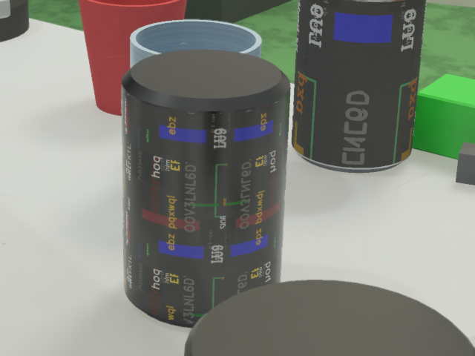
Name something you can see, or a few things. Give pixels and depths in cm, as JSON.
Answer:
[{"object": "can", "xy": [202, 179], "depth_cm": 48.5}]

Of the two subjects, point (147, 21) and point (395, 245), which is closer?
point (395, 245)

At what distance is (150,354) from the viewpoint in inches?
19.64

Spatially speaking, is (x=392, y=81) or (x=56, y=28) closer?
(x=392, y=81)

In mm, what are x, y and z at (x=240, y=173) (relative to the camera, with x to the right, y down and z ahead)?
(1, -2, 488)

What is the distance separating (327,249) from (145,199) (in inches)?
5.14

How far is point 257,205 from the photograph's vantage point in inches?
19.67

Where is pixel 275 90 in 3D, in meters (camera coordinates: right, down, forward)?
(0.016, -0.037, 0.490)

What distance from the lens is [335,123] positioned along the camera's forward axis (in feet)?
2.198

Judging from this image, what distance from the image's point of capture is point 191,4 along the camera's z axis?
126.83 inches

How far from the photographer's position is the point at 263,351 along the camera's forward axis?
11.78 inches

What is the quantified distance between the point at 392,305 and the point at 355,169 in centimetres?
35.9

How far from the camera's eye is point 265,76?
1.647 feet

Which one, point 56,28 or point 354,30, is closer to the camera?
point 354,30

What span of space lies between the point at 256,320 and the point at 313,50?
1.211 ft

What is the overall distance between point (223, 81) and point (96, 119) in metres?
0.271

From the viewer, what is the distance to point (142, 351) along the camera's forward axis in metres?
0.501

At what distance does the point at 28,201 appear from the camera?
63.5cm
